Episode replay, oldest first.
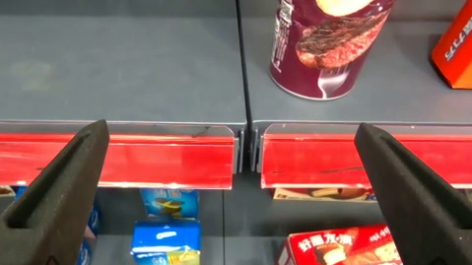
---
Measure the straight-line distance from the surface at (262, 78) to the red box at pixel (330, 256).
approximately 32.8 cm
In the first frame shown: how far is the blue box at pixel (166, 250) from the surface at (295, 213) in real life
approximately 27.9 cm
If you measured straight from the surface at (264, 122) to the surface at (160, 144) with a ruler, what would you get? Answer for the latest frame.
approximately 7.2 cm
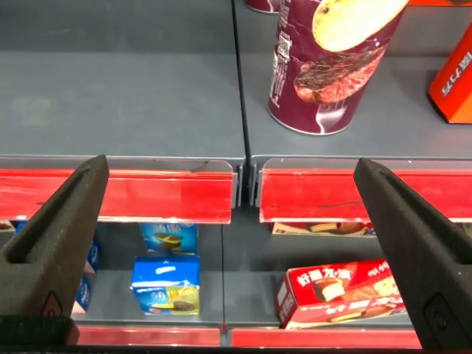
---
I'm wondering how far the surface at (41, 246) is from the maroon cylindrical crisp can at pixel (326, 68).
approximately 17.8 cm
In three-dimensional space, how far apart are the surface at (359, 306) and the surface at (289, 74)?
approximately 40.5 cm
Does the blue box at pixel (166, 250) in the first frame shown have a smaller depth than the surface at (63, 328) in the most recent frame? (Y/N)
N
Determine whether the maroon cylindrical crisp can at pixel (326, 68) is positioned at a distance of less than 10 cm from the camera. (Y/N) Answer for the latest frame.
N
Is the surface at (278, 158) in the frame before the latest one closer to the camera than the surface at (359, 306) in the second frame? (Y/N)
Y
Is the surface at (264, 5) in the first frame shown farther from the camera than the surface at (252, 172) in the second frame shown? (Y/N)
Y
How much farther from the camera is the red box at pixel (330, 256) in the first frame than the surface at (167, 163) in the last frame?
25.0 cm
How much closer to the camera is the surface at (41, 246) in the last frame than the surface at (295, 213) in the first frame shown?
54.2 cm
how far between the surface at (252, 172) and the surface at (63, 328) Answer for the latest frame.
approximately 17.0 cm
